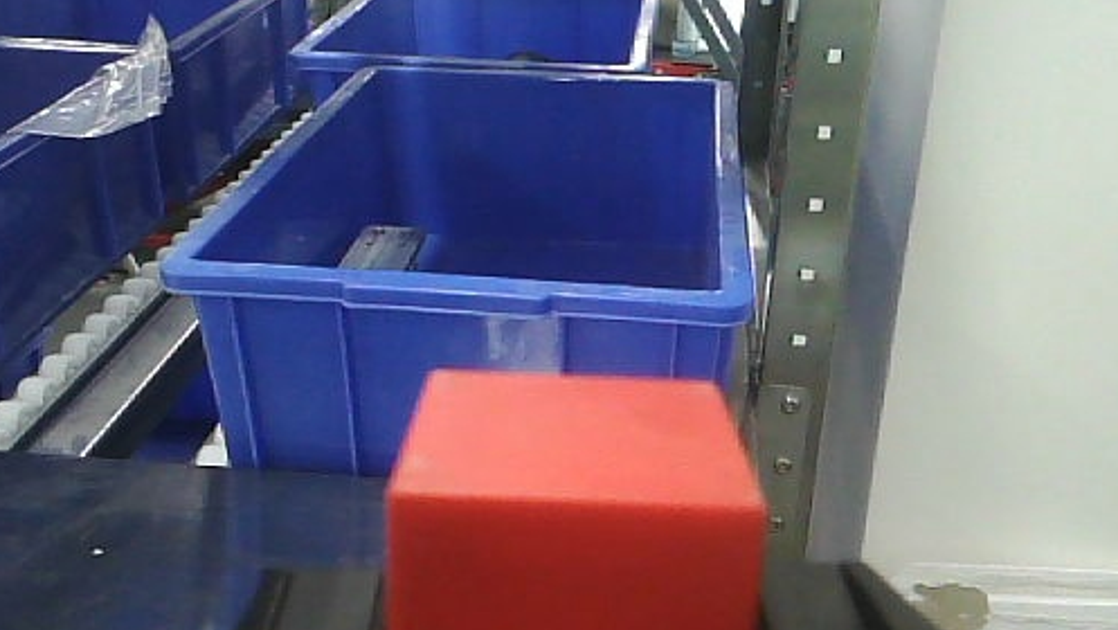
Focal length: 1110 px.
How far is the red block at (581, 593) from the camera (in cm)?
9.7
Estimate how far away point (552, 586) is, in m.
0.094
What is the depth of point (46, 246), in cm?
89.8
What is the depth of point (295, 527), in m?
0.631
